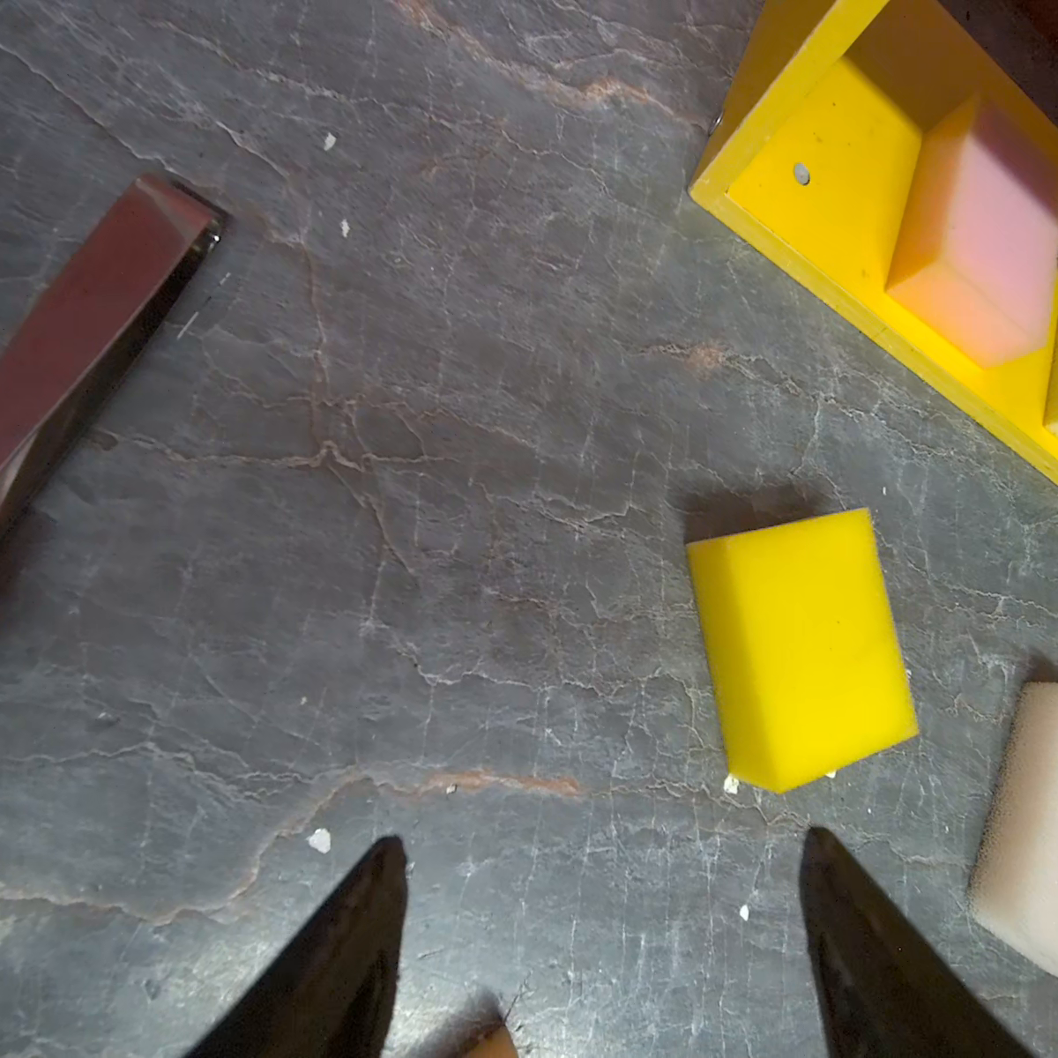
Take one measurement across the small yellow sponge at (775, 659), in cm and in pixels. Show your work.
Physical size ≈ 7.5 cm
Edges: (709, 673), (896, 634)
Apparent size = √((896 − 709)² + (673 − 634)²) = 191 px
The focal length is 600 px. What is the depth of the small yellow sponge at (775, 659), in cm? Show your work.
Depth = focal length × physical size / apparent size = 600 × 7.5 / 191 = 23.6 cm
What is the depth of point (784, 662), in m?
0.211
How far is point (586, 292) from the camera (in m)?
0.235
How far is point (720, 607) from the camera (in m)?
0.218
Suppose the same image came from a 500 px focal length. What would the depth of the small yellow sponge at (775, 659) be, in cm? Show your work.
Depth = focal length × physical size / apparent size = 500 × 7.5 / 191 = 19.6 cm
